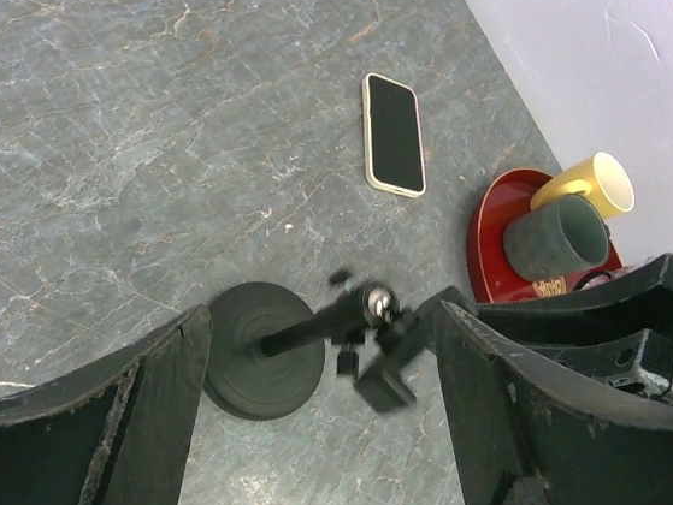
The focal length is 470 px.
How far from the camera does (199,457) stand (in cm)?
34.2

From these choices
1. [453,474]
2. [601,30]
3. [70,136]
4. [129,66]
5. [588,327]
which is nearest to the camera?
[588,327]

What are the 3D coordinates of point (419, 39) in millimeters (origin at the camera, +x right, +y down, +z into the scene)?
(115, -296, 654)

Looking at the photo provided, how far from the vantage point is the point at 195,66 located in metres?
0.45

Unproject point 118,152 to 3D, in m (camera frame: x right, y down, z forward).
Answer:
(-0.179, -0.083, 0.383)

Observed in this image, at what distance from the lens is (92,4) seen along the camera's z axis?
0.41 metres

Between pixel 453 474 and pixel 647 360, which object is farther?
pixel 453 474

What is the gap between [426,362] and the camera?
0.48 meters

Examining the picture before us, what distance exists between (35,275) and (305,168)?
0.26m

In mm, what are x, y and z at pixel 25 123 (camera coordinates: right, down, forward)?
(-237, -99, 352)

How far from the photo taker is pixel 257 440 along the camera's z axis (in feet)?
1.21

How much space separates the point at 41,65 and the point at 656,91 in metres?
0.74

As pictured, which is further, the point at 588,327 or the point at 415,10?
the point at 415,10

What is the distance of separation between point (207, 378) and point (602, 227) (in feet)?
1.55

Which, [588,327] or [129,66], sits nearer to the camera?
[588,327]

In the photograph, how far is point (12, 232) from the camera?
325 mm

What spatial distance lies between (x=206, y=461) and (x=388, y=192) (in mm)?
325

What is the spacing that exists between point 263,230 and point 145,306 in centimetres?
12.4

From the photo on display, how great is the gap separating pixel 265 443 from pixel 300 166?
260 millimetres

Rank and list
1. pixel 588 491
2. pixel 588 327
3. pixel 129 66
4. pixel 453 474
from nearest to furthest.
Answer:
1. pixel 588 491
2. pixel 588 327
3. pixel 129 66
4. pixel 453 474

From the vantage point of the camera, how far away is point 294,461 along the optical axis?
37.7cm

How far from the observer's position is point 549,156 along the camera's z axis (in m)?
0.73

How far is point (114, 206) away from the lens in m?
0.37
